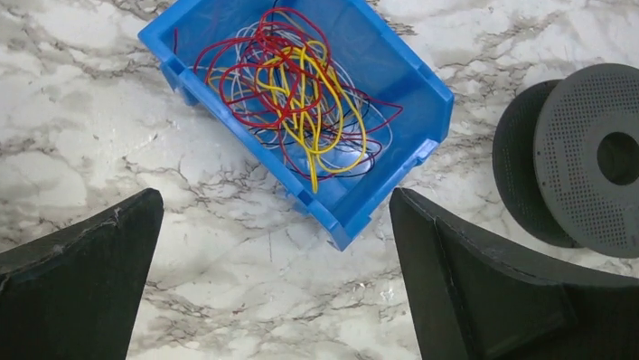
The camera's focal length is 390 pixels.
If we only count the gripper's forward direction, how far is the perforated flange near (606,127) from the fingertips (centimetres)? 18.6
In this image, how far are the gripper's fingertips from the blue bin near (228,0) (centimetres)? 23.2
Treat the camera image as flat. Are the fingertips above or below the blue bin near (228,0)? below
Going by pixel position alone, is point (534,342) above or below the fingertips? below
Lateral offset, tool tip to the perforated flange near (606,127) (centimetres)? right 32.4
